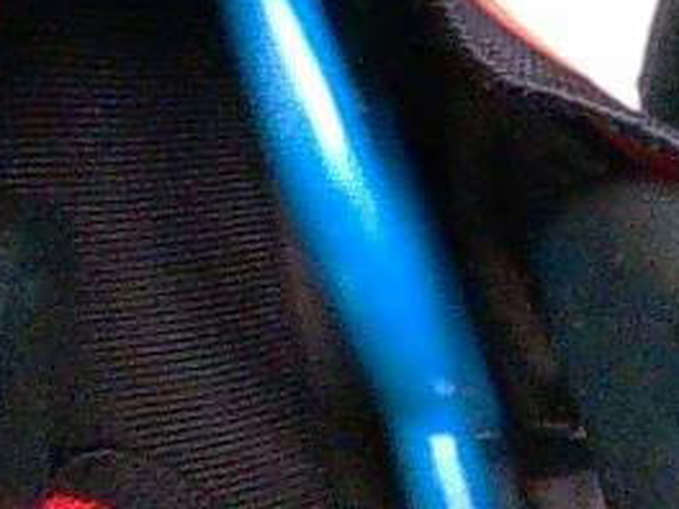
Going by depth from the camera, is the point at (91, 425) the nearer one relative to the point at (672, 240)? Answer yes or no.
no

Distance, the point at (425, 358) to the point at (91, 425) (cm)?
3.7 centimeters

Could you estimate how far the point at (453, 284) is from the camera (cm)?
10.6 centimeters

